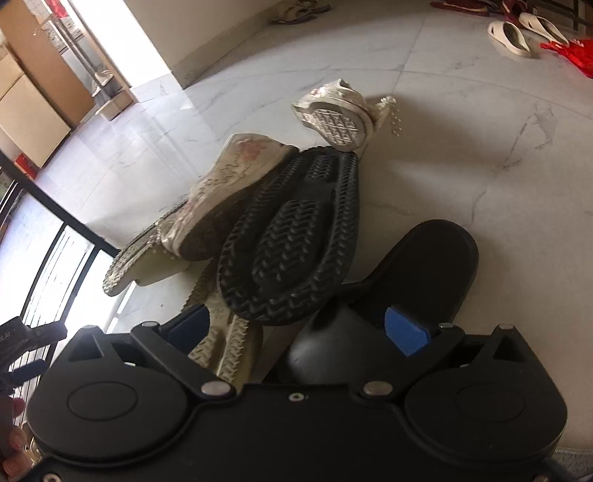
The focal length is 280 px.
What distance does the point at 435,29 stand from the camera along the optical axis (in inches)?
23.02

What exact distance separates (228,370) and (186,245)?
0.152 metres

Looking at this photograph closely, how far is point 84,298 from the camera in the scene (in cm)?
44.6

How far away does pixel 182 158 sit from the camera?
22.16 inches

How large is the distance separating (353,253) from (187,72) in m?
1.007

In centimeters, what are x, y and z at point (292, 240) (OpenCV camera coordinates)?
(-0.4, -0.2, 24.6)

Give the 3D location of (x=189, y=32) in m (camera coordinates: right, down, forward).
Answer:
(-0.411, -0.807, 0.772)

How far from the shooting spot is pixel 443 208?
0.305 m

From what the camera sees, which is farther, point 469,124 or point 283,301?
point 469,124

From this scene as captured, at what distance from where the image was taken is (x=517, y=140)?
313 mm

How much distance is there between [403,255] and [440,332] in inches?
7.82

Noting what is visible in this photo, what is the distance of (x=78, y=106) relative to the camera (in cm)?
165.7

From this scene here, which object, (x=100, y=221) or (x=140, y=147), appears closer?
(x=100, y=221)

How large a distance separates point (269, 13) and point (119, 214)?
47.53 inches

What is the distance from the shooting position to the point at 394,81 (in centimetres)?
47.5

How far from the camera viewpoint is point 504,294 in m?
0.230

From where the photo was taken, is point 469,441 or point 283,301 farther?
point 283,301

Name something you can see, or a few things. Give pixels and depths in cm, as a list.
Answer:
- black slide [418, 267]: 25.9 cm
- beige sole [226, 345]: 23.5 cm
